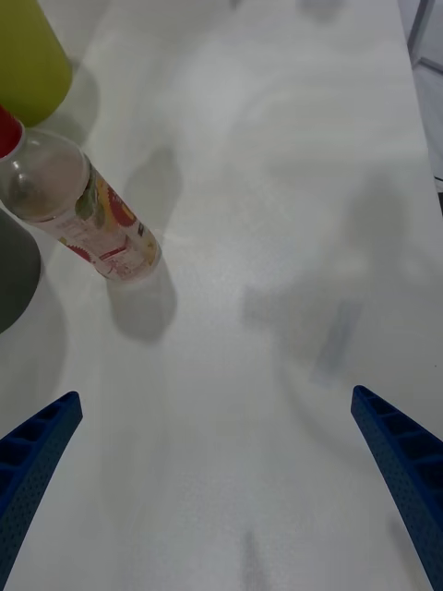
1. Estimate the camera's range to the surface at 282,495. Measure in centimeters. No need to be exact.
Approx. 30 cm.
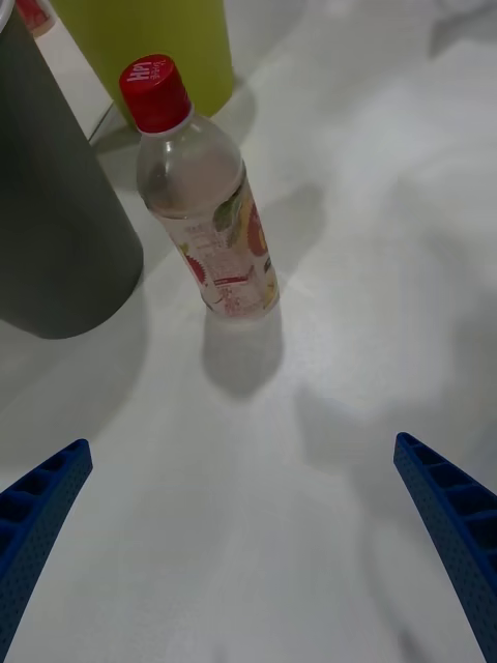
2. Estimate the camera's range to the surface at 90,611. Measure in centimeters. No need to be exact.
Approx. 29 cm.
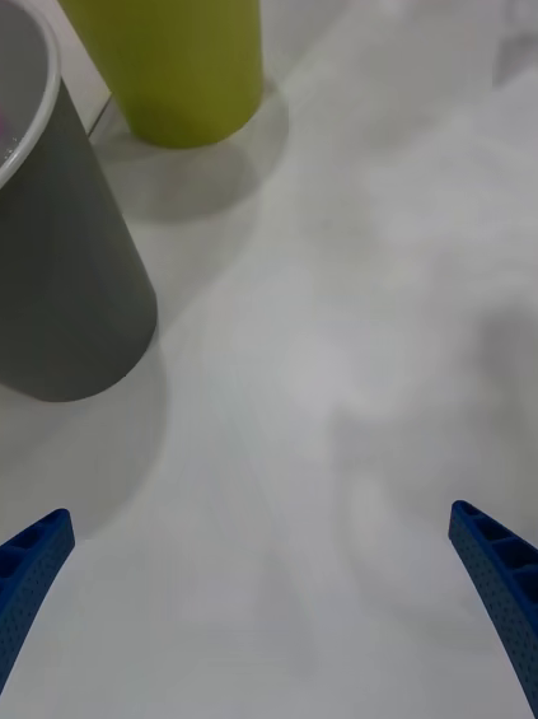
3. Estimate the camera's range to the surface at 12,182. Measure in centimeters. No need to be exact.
Approx. 23 cm.
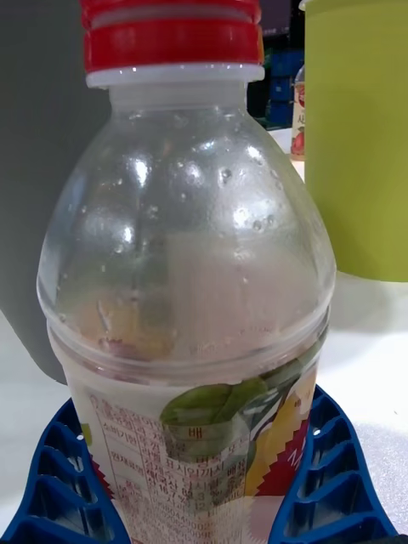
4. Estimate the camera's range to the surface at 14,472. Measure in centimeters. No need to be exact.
Approx. 19 cm.
